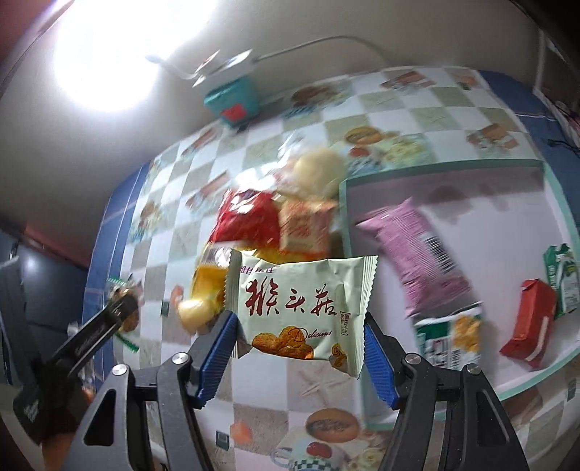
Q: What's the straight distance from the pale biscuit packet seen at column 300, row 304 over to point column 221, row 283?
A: about 13 cm
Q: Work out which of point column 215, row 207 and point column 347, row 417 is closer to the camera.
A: point column 347, row 417
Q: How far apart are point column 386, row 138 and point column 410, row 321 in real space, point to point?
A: about 22 cm
